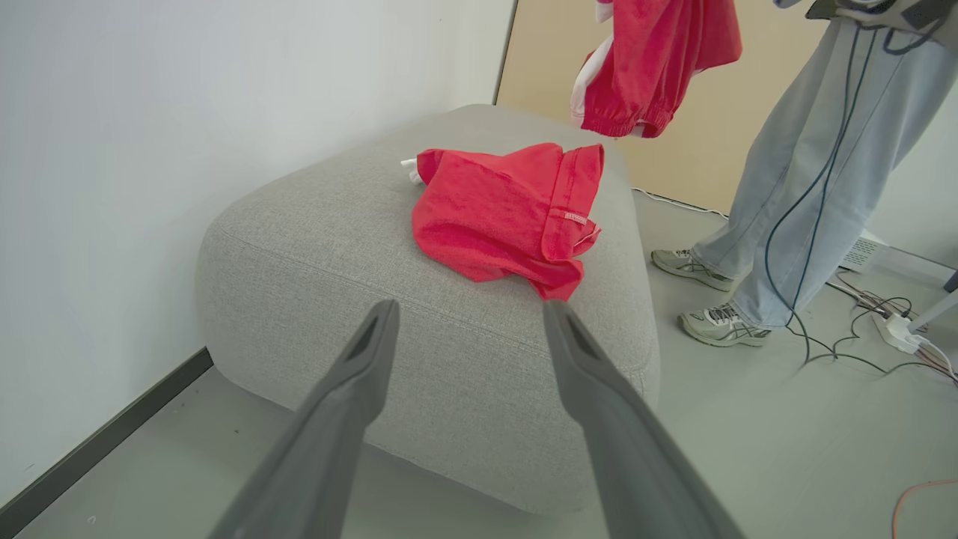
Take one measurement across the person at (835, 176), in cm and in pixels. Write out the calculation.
Real span ≈ 30.1 cm
Edges: (761, 128), (876, 203)
Apparent span = √((876 - 761)² + (203 - 128)²) = 137 px
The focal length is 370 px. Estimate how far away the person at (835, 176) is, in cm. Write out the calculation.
Distance from the camera = focal length · real span / apparent span = 370 · 30.1 / 137 = 81.3 cm
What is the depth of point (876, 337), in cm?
111.4
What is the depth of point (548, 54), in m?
1.471
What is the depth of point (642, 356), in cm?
35.3
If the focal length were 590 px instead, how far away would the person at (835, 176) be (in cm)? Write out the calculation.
Distance from the camera = focal length · real span / apparent span = 590 · 30.1 / 137 = 129.6 cm
